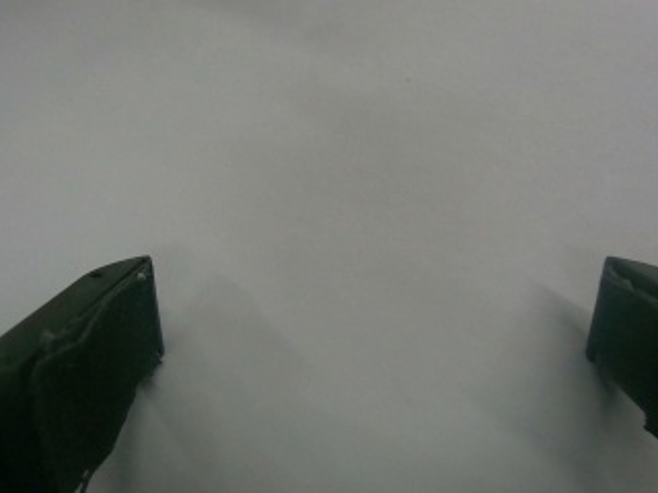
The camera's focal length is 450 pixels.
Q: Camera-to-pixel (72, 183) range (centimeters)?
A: 12.4 cm.
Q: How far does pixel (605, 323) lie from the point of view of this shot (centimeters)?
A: 8.0 cm.
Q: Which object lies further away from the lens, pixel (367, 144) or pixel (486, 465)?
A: Pixel (367, 144).
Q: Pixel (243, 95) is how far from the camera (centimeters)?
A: 13.6 cm.
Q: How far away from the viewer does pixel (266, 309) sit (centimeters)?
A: 10.8 cm.
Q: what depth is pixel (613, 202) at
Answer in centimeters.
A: 11.9 cm.
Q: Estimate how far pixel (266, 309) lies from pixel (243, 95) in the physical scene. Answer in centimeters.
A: 6.8 cm.
